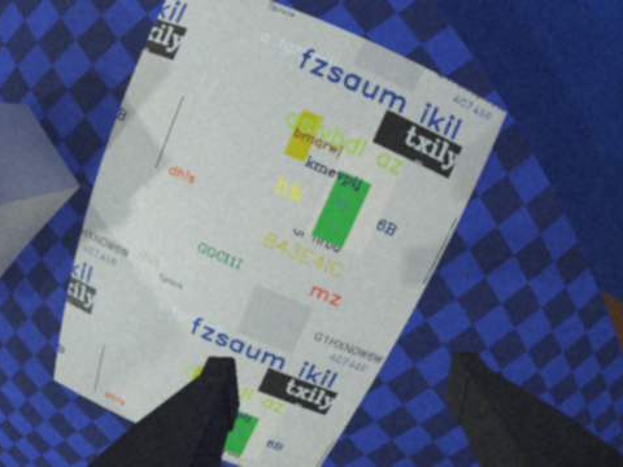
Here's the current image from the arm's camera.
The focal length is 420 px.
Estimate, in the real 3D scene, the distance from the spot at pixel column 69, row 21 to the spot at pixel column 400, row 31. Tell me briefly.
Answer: 20.5 cm or so.
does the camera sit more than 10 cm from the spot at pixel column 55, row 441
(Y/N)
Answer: Y
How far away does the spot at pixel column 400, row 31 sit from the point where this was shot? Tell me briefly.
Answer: It's 21.1 cm away.
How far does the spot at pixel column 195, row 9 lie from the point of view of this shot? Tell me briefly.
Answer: Depth: 20.9 cm.
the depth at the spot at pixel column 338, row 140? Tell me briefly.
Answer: The camera is 22.4 cm from the spot at pixel column 338, row 140.
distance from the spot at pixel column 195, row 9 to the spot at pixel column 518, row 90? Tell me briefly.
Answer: That's roughly 79.3 cm.
